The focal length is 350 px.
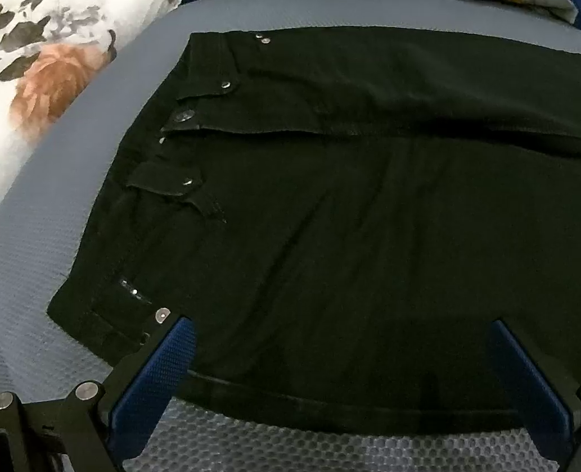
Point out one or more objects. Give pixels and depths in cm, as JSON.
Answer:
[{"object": "black pants", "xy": [395, 229], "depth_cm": 20.3}]

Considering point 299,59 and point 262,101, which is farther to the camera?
point 299,59

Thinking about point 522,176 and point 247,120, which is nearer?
point 522,176

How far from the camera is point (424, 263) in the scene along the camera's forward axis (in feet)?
0.619

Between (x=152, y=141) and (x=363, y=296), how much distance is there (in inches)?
8.53

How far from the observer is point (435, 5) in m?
0.382

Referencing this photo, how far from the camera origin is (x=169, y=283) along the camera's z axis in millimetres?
204

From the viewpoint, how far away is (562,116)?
23.5 centimetres

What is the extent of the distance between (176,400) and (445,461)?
0.141 m

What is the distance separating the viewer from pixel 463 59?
29.5cm

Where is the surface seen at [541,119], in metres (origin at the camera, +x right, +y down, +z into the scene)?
(0.205, -0.095, 0.219)

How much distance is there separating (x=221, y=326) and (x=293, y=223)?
76 mm

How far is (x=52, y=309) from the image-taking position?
8.01 inches

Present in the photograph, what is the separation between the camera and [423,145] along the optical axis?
0.769 feet

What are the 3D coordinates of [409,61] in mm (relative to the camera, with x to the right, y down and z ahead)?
(114, -172, 297)

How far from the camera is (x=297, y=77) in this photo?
0.288m

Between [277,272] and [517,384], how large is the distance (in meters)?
0.142

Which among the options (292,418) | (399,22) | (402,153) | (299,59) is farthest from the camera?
(399,22)
